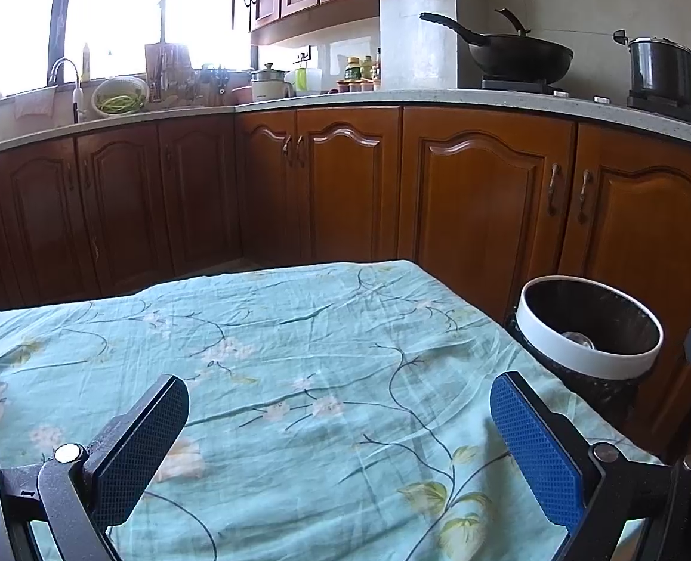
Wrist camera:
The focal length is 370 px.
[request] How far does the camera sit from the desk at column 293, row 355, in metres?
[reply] 0.363
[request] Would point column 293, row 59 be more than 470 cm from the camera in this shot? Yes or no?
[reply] No
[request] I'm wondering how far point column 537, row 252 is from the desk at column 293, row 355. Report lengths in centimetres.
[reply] 63.1
